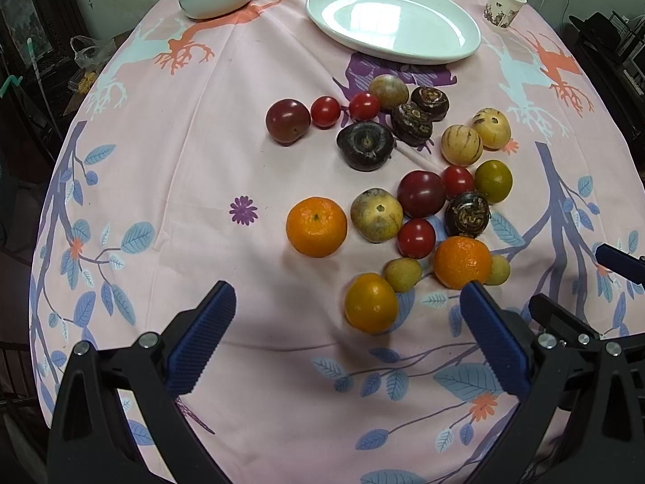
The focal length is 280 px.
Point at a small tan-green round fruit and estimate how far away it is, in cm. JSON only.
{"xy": [403, 274], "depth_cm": 19.5}
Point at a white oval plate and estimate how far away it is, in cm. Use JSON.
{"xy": [382, 18], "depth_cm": 34.6}
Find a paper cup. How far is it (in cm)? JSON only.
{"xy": [505, 2], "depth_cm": 32.3}
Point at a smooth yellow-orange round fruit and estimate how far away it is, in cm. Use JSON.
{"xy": [370, 302], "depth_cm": 17.4}
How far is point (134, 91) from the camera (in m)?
0.26
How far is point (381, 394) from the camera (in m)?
0.17
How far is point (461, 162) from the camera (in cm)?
23.9
